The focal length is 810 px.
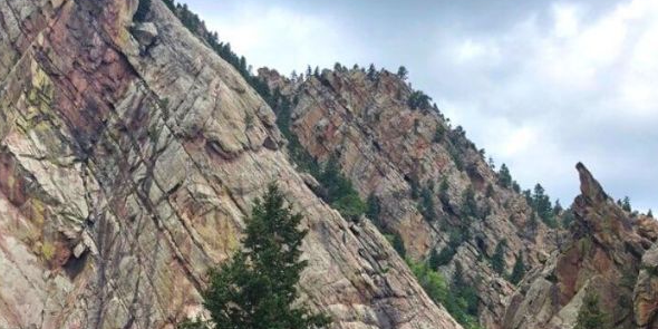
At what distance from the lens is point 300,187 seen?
59131mm

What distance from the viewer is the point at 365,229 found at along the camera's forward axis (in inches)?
2398

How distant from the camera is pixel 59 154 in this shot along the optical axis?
190 feet

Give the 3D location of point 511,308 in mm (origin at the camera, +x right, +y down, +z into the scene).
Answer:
(11093, 8756, 48238)

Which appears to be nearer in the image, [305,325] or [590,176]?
[305,325]

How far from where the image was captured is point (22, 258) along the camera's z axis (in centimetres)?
5330

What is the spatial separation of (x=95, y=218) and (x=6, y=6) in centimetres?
2211

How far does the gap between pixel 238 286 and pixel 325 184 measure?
52055mm

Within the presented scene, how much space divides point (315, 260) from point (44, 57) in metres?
25.8

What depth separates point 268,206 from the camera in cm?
2282

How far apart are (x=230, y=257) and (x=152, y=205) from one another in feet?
22.4

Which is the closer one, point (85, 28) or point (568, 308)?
point (568, 308)

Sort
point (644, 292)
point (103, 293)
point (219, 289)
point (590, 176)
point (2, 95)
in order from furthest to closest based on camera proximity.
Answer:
point (2, 95)
point (103, 293)
point (590, 176)
point (644, 292)
point (219, 289)

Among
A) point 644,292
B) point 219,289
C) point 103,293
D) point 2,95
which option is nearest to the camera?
point 219,289

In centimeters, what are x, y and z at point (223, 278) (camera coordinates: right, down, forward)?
(-260, 283, 2033)

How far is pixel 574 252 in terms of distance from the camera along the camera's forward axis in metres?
43.4

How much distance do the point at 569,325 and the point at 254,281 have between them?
79.6ft

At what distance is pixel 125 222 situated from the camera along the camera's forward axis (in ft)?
178

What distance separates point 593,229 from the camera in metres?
42.2

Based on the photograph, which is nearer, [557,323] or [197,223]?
[557,323]

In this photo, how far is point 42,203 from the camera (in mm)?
54989

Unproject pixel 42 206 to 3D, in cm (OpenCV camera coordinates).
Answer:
(-1860, 283, 5488)

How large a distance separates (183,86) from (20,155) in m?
12.1
